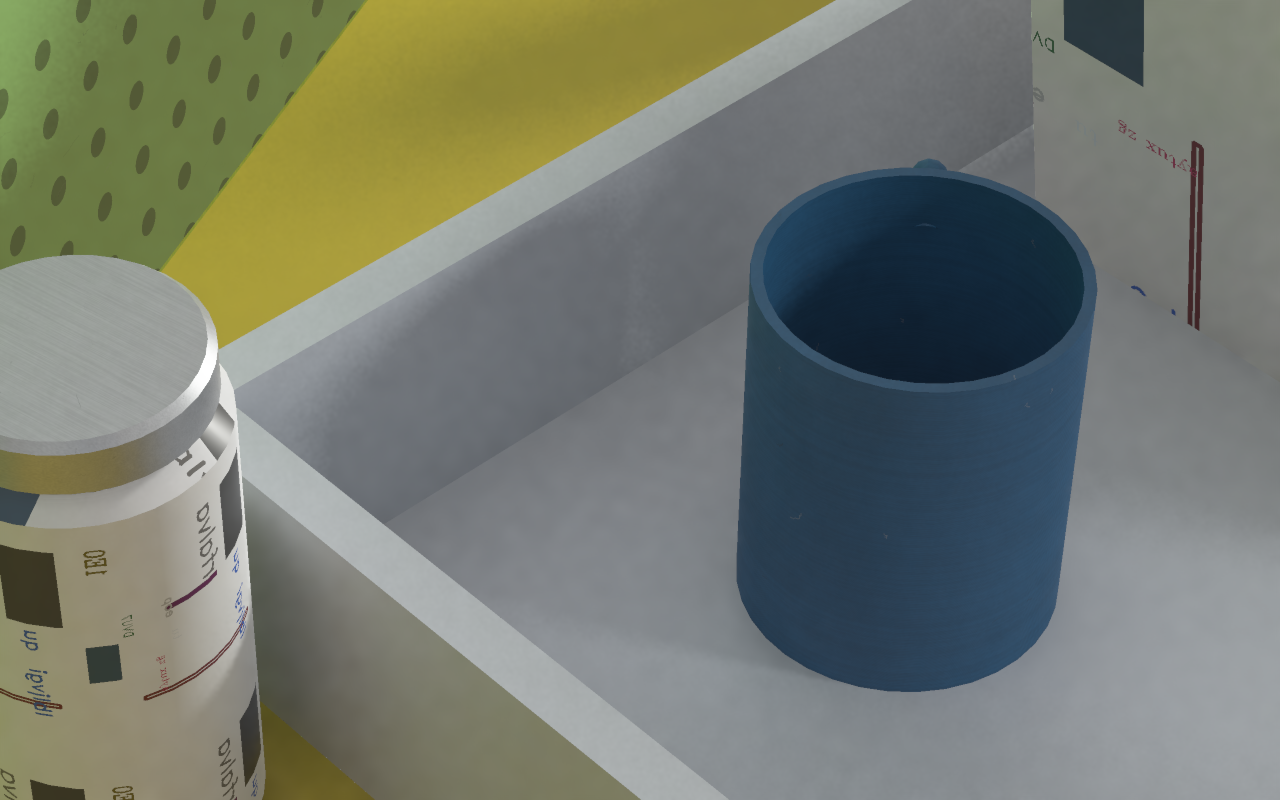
By my estimate, the mug at x=902, y=475 is 84 centimetres from the camera.
From where the picture was taken, the spot at pixel x=333, y=79 is about 107 centimetres away.
The spot at pixel x=780, y=177 has a depth from the camera of 97 centimetres.
Looking at the spot at pixel x=1007, y=433 and the spot at pixel x=77, y=5, what sits nearer the lens is the spot at pixel x=1007, y=433.
In camera coordinates, the spot at pixel x=1011, y=665 has a depth of 89 centimetres.
Measured from the camera, the spot at pixel x=468, y=473 is 94 centimetres away.
